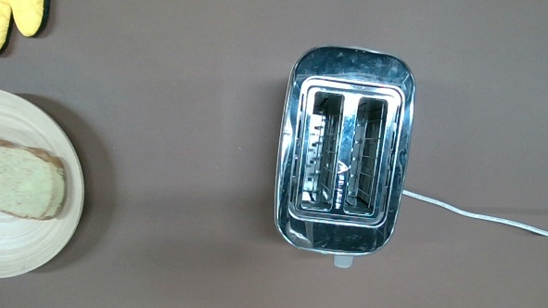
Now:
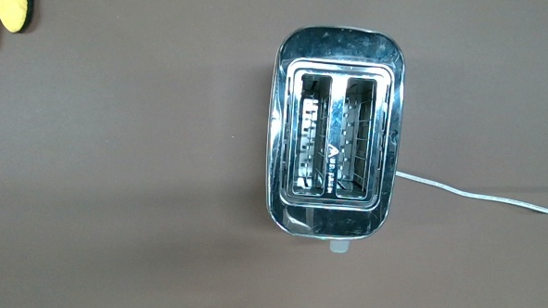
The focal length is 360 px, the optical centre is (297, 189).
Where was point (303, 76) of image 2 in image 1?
[316, 93]
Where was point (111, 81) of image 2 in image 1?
[121, 88]
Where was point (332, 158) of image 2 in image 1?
[341, 174]
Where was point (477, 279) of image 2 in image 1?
[476, 298]
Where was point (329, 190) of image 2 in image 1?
[337, 206]
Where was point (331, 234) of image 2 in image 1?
[337, 249]
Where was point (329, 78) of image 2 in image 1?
[341, 96]
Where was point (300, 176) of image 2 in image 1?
[306, 190]
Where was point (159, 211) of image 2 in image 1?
[163, 219]
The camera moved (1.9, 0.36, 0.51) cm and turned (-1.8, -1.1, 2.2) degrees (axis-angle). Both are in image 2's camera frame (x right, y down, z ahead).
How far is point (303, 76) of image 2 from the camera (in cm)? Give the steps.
Match in image 1: (316, 93)
Lens distortion: small
Corrected for the turn = (316, 93) rotated by (1.8, 1.1, -2.2) degrees = (319, 80)
Parallax in x = 319 - 303 = 16 px
Pixels from centre = 319 - 297 = 22 px
Depth = (focal length · move right - pixels from centre · move ahead) / parallax = (360 · 1.9 - 22 · 0.51) / 16 = (684 - 11.22) / 16 = 672.78 / 16 = 42.0 cm
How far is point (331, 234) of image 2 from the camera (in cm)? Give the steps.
Match in image 1: (337, 249)
Lens distortion: small
Corrected for the turn = (337, 249) rotated by (1.8, 1.1, -2.2) degrees = (346, 236)
Parallax in x = 346 - 331 = 15 px
Pixels from centre = 346 - 297 = 49 px
Depth = (focal length · move right - pixels from centre · move ahead) / parallax = (360 · 1.9 - 49 · 0.51) / 15 = (684 - 24.99) / 15 = 659.01 / 15 = 43.9 cm
